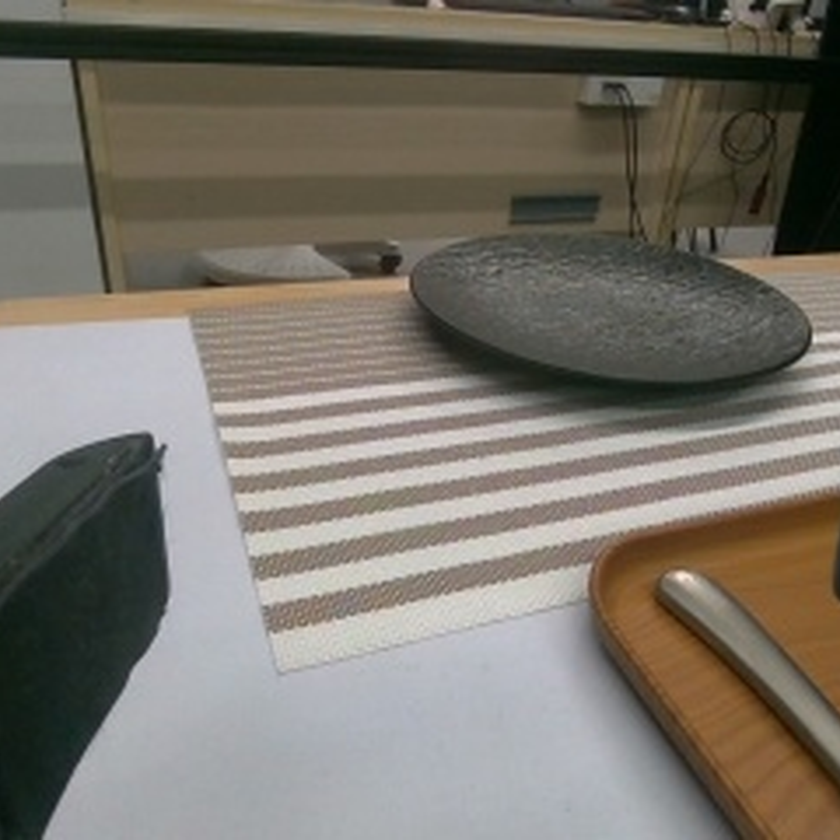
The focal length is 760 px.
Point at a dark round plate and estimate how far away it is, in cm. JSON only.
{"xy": [603, 306], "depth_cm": 43.1}
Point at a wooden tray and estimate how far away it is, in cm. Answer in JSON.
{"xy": [764, 551], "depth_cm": 25.3}
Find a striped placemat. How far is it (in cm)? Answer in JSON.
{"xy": [446, 474], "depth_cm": 28.6}
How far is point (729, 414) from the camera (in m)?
0.340
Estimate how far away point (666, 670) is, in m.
0.205
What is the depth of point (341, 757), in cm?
18.0
